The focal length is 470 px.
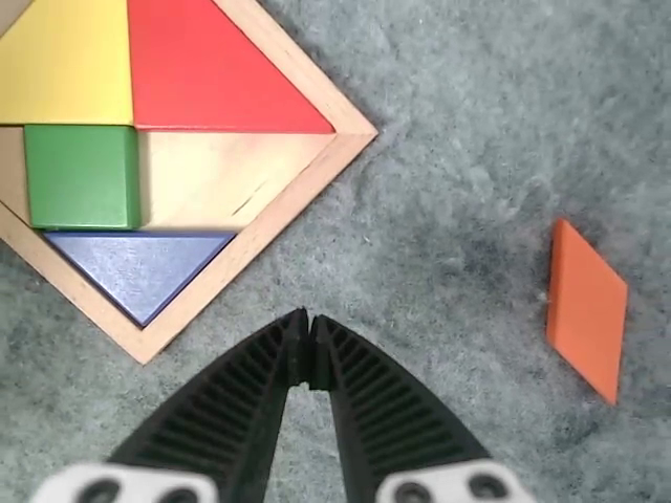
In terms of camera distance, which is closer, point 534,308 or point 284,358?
point 284,358

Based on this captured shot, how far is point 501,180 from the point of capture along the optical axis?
6.84 inches

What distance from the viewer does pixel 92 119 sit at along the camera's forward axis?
0.528 feet

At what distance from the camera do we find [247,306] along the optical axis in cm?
18.1

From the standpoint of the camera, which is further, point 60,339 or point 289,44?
point 60,339

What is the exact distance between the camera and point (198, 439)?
0.08m

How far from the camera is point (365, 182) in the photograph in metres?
0.17

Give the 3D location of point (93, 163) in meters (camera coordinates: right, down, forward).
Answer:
(-0.087, -0.030, 0.163)

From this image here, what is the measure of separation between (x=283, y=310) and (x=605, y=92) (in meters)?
0.14

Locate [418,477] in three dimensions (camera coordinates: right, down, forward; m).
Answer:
(0.012, 0.036, 0.076)

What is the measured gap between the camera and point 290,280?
0.592 feet

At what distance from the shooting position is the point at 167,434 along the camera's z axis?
0.08 metres

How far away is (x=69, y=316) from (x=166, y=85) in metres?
0.10

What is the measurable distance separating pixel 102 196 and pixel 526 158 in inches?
5.95

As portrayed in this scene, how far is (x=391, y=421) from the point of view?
0.09m

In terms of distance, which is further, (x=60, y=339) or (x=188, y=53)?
(x=60, y=339)

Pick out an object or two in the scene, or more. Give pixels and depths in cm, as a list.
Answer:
- square wooden tray (263, 224): 16.9 cm
- yellow triangle (73, 63): 15.9 cm
- orange parallelogram (587, 308): 17.5 cm

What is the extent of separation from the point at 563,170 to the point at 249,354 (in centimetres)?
13.2
